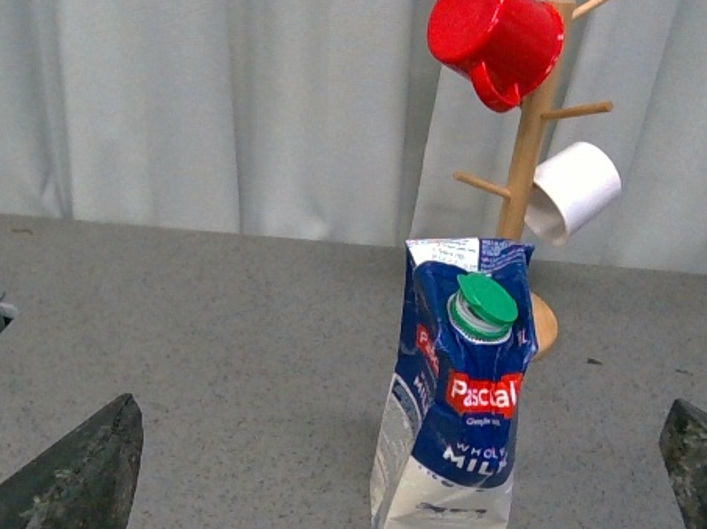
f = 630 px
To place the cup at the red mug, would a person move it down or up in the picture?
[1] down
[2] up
2
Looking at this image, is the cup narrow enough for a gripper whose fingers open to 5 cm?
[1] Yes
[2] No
2
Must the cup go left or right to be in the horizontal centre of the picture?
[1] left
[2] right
1
